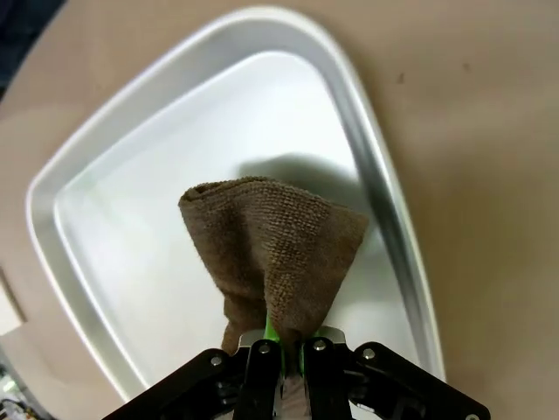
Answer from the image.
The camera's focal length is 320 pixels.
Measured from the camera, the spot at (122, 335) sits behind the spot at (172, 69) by 10.9 cm.
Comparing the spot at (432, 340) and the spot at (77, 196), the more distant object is the spot at (77, 196).
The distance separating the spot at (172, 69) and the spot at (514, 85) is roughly 17.2 cm.
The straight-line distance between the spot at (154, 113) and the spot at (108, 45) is 6.9 cm.
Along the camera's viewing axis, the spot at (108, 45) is 17.5 cm out.
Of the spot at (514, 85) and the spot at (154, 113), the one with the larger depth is the spot at (154, 113).
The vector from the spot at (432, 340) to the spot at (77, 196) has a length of 27.1 cm.
